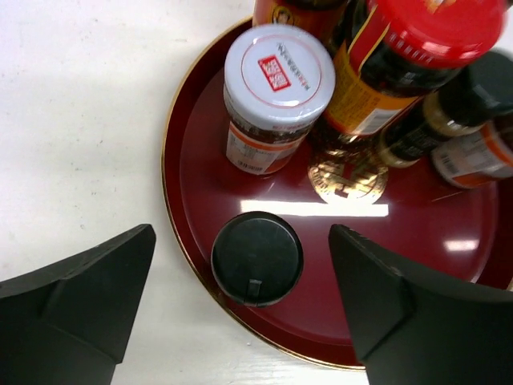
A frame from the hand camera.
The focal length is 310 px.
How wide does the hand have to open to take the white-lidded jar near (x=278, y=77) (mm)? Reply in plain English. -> The span of the white-lidded jar near (x=278, y=77) from edge to edge is 57 mm.
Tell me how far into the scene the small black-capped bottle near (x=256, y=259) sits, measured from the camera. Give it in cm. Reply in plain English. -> The small black-capped bottle near (x=256, y=259) has a depth from the camera of 13.6 cm.
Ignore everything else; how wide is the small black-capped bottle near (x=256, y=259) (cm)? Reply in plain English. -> The span of the small black-capped bottle near (x=256, y=259) from edge to edge is 4.1 cm.
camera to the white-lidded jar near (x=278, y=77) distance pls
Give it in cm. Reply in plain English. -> Along the camera's viewing axis, the white-lidded jar near (x=278, y=77) is 16.8 cm out.
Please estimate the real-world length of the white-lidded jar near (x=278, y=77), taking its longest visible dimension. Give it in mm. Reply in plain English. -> The object referred to as the white-lidded jar near (x=278, y=77) is roughly 99 mm long.
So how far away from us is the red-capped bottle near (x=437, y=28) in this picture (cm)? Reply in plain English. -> The red-capped bottle near (x=437, y=28) is at a depth of 13.8 cm.
